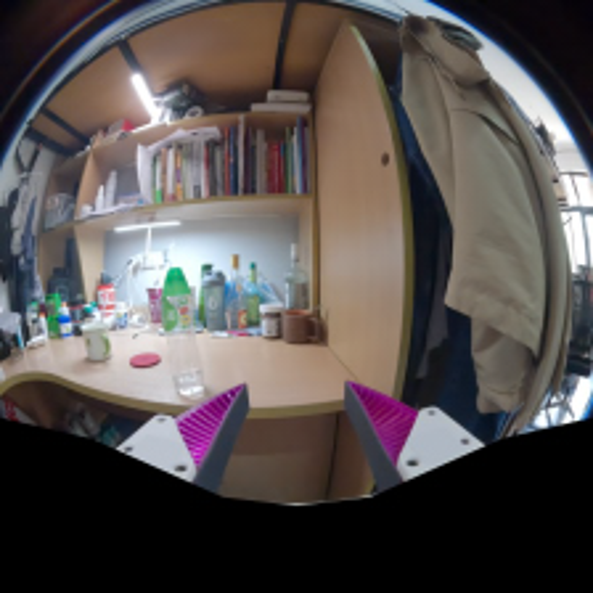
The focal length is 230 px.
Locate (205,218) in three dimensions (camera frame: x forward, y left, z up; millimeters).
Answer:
(905, 392, 330)

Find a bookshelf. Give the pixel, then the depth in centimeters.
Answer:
[226, 165], 67.5 centimeters

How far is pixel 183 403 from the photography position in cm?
33.4

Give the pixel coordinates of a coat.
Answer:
(491, 186)

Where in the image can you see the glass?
[189, 379]

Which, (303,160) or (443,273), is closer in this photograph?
(443,273)

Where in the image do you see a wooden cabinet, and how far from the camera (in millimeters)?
[358, 213], 426 millimeters

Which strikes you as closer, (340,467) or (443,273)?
(443,273)

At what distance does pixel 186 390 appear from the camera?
0.362 m

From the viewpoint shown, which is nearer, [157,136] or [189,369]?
[189,369]

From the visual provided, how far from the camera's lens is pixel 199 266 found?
99.4cm

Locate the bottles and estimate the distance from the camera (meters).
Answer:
(178,297), 0.345 meters

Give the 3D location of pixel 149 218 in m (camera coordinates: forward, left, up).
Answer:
(0.696, 0.543, 0.284)

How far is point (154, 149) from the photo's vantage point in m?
0.620

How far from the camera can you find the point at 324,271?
70.2 cm

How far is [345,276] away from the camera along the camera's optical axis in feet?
1.715

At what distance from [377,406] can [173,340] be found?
34.6cm

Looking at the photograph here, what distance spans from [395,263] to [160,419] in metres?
0.322

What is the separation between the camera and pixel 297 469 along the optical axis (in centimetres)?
55.8

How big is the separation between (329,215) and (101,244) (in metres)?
1.067

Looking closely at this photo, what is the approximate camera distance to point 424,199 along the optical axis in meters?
0.278

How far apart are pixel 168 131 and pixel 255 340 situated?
34.42 inches
